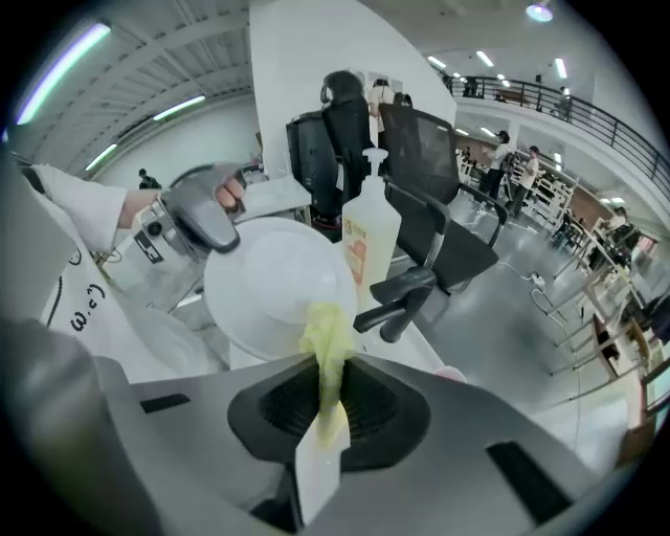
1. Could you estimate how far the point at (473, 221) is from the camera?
Somewhere near 193.6 cm.
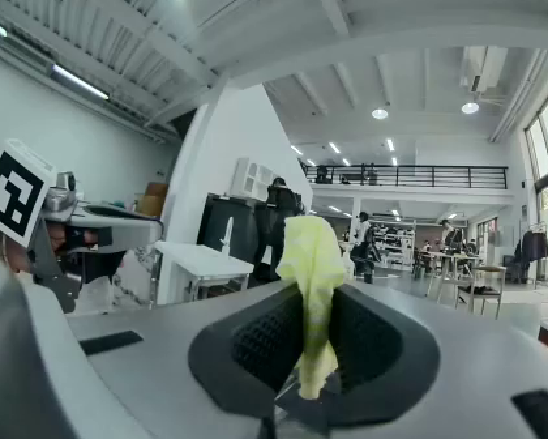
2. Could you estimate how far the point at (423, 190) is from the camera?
Somewhere near 492.4 cm.
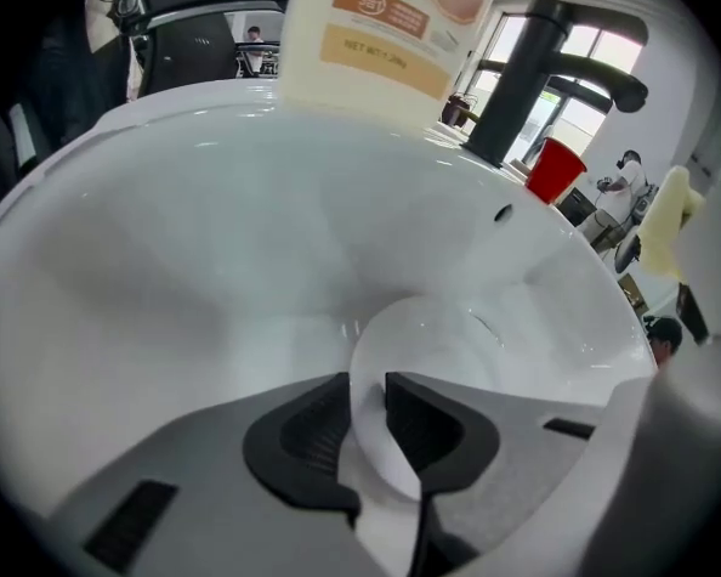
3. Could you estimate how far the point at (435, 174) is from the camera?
Somewhere near 9.3 cm.
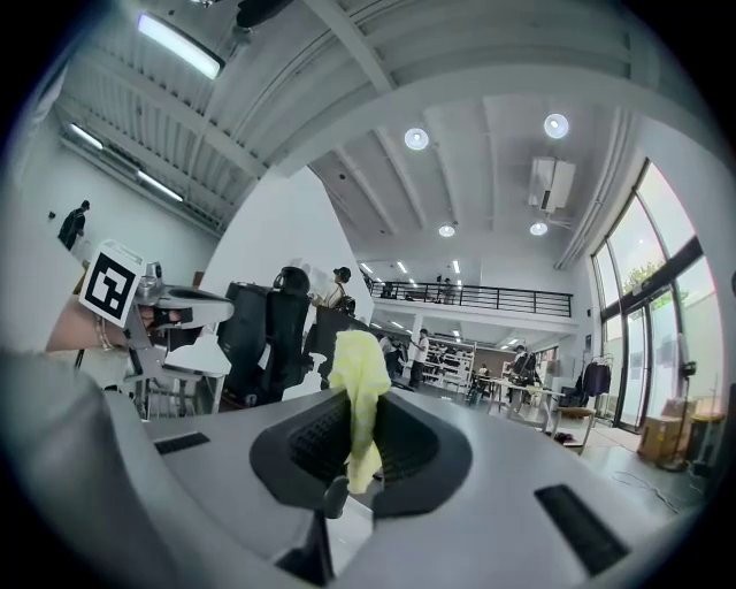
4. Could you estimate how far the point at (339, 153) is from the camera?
Somewhere near 396.4 cm.
